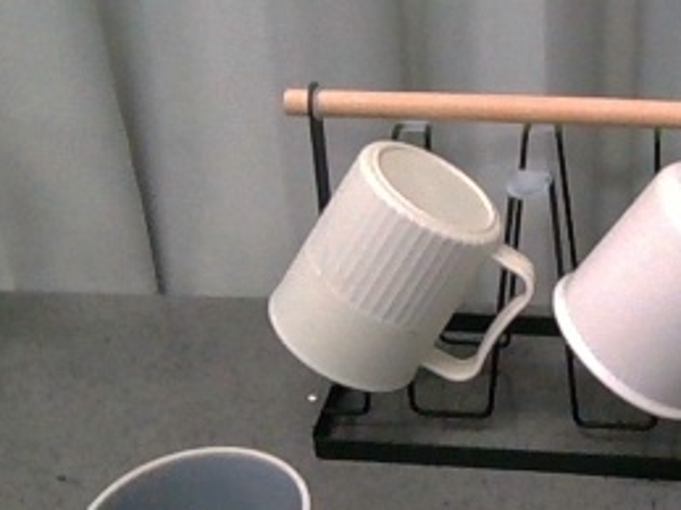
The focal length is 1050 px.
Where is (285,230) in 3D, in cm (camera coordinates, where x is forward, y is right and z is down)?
(70.1, -3.4, -1.6)

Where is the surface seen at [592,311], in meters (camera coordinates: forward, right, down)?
(0.462, 0.113, 0.025)

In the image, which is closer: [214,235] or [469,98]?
[469,98]

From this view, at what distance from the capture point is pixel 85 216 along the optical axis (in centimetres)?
71.9

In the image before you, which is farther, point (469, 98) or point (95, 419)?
point (95, 419)

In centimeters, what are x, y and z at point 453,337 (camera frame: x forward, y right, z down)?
(60.8, 6.6, 4.8)

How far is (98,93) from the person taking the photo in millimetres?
677

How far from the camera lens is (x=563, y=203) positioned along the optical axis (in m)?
0.545

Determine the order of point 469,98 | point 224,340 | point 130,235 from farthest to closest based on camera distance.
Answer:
1. point 130,235
2. point 224,340
3. point 469,98

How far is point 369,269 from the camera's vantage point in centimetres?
47.8

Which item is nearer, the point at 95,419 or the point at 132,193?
the point at 95,419

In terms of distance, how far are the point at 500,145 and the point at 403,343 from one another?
125 mm

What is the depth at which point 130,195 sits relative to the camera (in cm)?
71.5

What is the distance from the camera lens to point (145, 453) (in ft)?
1.911

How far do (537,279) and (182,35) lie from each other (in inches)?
10.69

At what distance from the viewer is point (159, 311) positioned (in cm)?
71.7

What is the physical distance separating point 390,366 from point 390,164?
96mm

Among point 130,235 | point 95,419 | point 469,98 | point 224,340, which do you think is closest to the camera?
point 469,98

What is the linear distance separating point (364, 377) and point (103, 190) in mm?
275

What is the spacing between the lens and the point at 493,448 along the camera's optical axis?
0.534 meters

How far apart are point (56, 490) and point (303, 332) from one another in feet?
0.534

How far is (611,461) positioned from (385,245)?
6.60 inches

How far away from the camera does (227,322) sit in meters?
0.699
